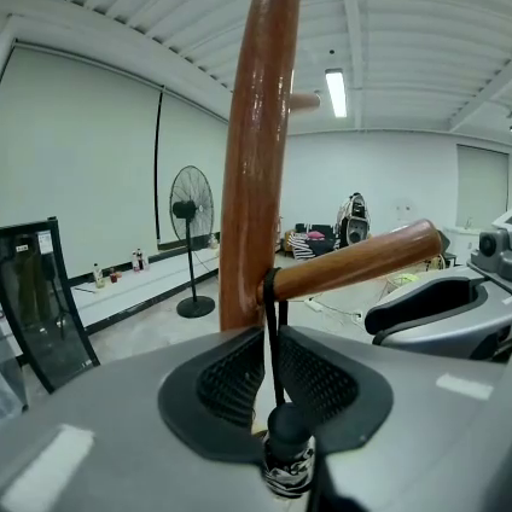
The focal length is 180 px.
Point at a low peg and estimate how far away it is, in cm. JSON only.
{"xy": [358, 260], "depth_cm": 8.8}
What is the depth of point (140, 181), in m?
1.637
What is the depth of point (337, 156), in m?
3.296
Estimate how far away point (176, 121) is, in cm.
188.1
